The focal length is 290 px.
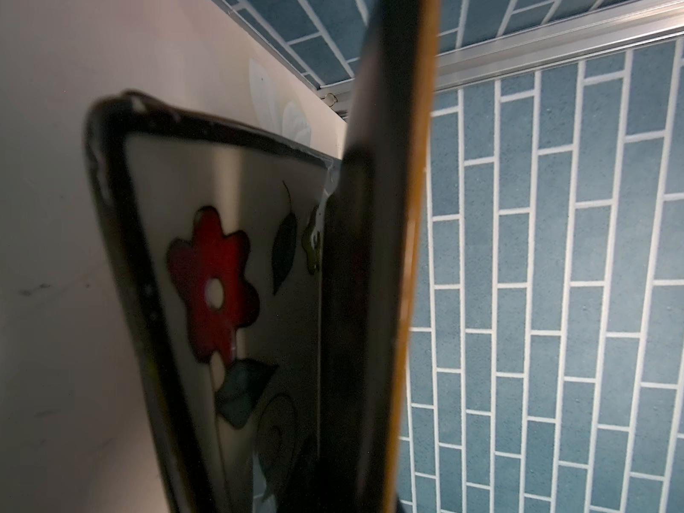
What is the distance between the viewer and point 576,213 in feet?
1.185

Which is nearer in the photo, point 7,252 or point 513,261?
point 7,252

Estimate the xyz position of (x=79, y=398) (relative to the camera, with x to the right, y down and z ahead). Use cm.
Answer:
(-7.5, 3.8, 7.8)

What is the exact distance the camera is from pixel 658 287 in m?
0.346

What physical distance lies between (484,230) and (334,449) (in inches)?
15.42

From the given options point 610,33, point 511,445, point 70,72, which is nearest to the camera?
point 70,72

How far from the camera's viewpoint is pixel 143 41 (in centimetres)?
10.9

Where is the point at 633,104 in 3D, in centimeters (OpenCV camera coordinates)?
(31.9, -15.3, 33.6)

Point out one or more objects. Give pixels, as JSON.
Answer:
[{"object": "floral plate", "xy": [222, 275]}]

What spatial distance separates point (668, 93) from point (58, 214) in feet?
1.682

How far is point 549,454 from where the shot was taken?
405mm

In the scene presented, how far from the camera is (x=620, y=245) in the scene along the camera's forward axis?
352 mm

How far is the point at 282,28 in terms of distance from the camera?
273 millimetres

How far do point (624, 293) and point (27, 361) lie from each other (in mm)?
514

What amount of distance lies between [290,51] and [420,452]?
1.834ft

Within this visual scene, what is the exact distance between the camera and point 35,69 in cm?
7.8

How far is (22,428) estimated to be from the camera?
66mm
